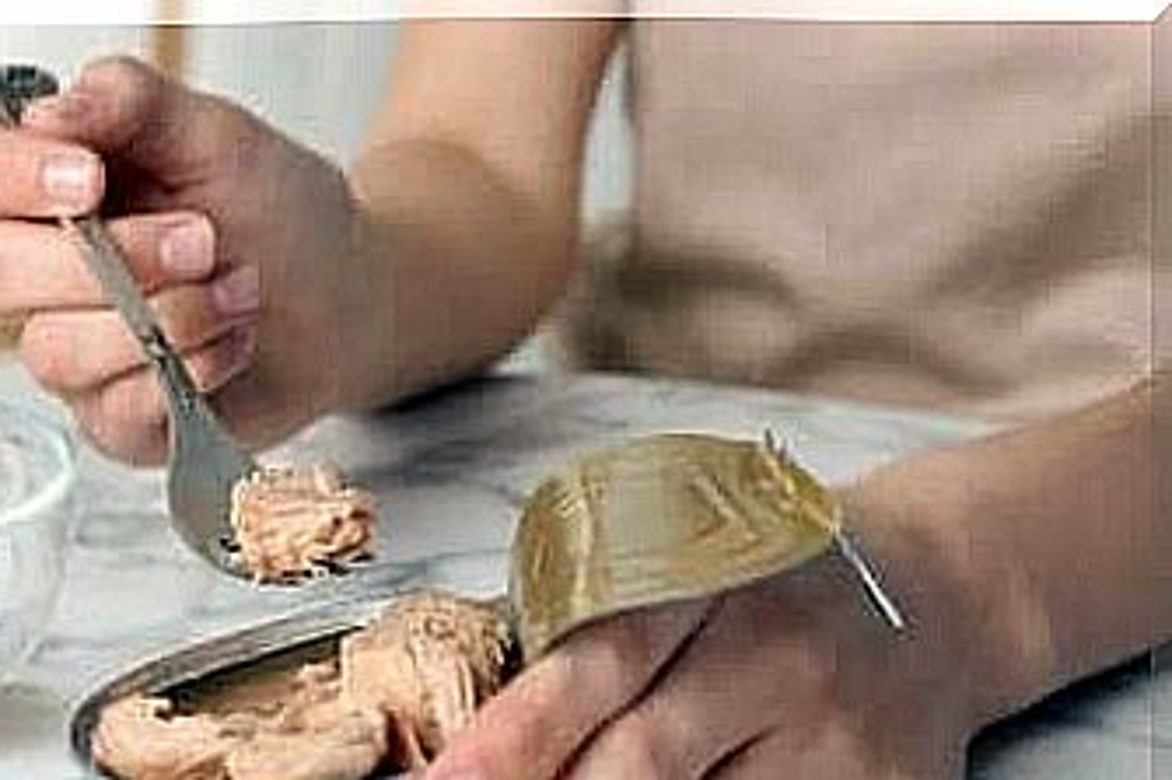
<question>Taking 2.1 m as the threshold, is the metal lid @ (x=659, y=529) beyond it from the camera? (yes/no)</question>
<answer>no</answer>
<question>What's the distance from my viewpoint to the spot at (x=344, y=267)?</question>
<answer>1.56 m</answer>
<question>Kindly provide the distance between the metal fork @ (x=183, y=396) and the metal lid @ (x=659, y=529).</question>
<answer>0.23 m</answer>
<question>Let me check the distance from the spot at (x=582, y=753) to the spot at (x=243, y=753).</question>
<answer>0.08 m</answer>
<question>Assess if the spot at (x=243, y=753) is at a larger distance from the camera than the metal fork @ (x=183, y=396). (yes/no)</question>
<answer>no</answer>
